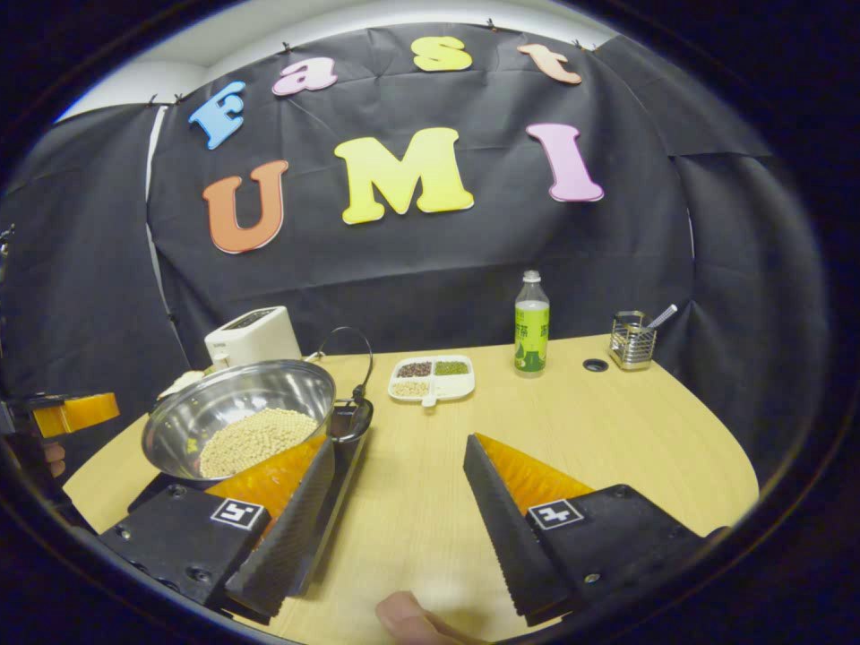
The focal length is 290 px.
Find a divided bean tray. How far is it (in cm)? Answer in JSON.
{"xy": [449, 386], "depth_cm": 49.9}
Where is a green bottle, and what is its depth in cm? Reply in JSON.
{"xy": [532, 303], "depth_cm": 45.4}
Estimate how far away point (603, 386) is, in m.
0.41
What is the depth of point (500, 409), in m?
0.42
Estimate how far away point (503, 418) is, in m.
0.40
